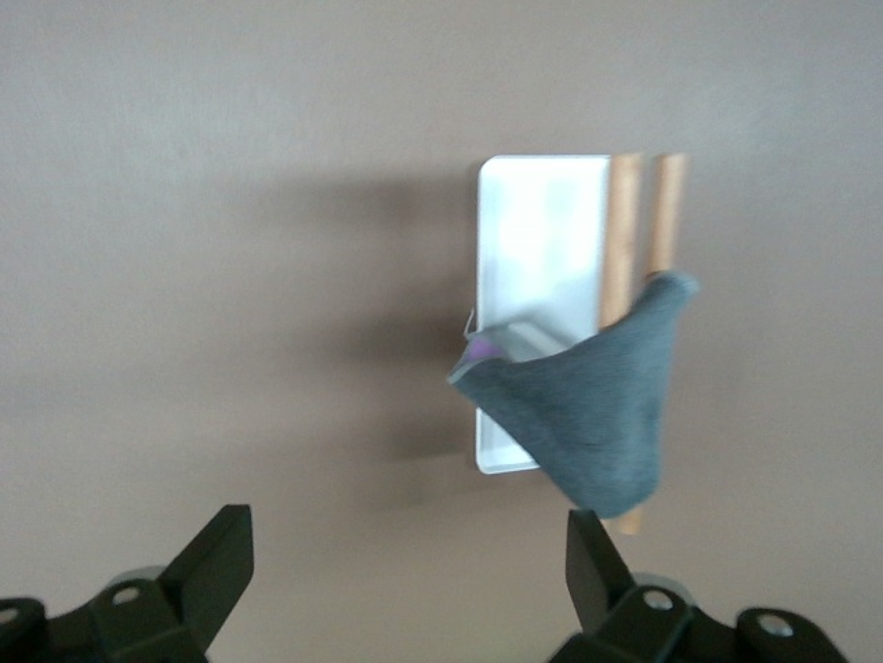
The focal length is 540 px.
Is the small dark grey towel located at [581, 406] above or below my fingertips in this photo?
In the photo, the small dark grey towel located at [581, 406] is above the fingertips.
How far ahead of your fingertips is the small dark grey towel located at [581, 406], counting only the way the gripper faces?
The remaining forward travel before the fingers are even with the small dark grey towel is 122 mm.
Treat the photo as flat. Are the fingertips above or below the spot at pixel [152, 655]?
The fingertips appear above the spot at pixel [152, 655] in the photo.
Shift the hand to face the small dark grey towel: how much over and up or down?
For the TCP to aim directly at the small dark grey towel, the required in-plane correction is 82 mm right and 15 mm up.
